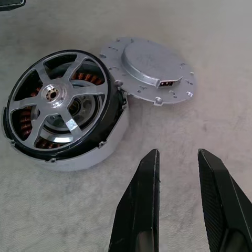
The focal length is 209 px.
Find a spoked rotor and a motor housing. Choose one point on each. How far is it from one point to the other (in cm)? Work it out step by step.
Spoked rotor: pixel (58, 97), depth ≈ 13.9 cm
Motor housing: pixel (93, 152), depth ≈ 14.0 cm
Offset across the image ≈ 4.4 cm
Depth offset = 14.0 - 13.9 = 0.1 cm
Straight-line distance = sqrt(offset across the image^2 + depth offset^2) = sqrt(4.4^2 + 0.1^2) = 4.4 cm
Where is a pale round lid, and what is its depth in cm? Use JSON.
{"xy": [150, 65], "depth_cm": 17.8}
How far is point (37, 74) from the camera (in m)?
0.16
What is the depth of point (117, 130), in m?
0.15
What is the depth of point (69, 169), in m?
0.15
